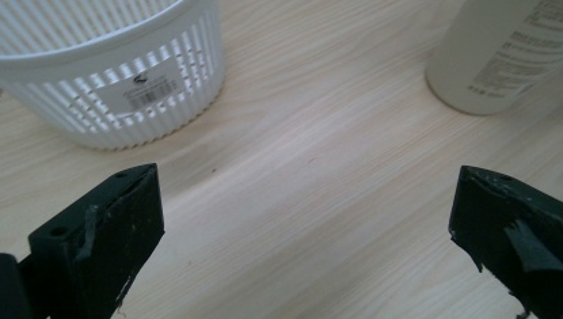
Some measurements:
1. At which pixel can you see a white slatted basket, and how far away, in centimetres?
<106, 78>, 16 cm
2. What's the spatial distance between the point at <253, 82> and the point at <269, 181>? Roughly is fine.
10 cm
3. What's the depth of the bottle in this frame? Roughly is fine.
20 cm
